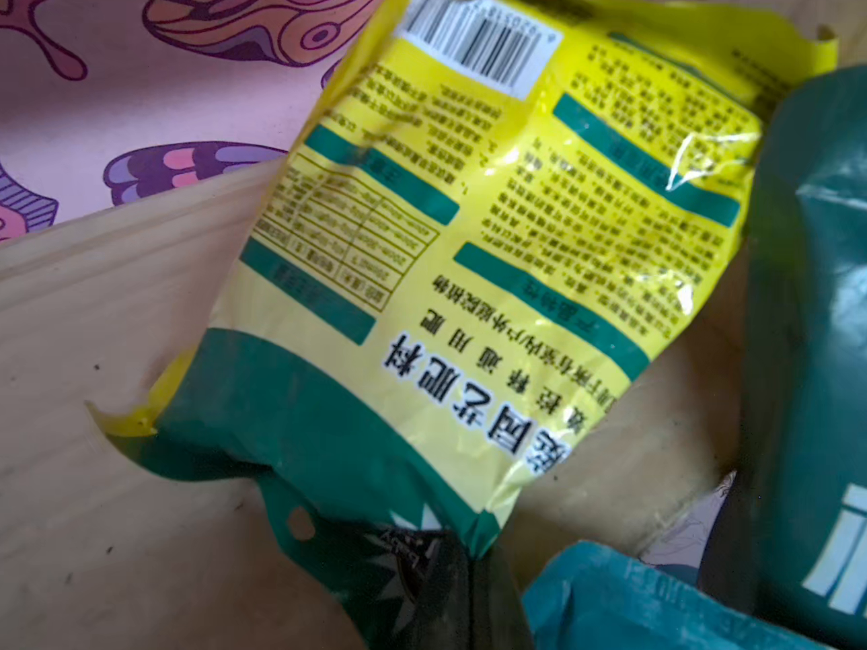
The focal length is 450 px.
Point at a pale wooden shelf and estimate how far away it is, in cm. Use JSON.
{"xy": [23, 438], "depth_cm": 11.7}
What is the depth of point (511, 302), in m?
0.09
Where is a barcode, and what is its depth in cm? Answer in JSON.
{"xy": [477, 41], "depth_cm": 8.6}
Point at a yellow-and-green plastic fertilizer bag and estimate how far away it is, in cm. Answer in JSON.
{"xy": [460, 216], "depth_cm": 8.6}
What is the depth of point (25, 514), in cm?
10.7
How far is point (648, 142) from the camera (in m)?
0.08
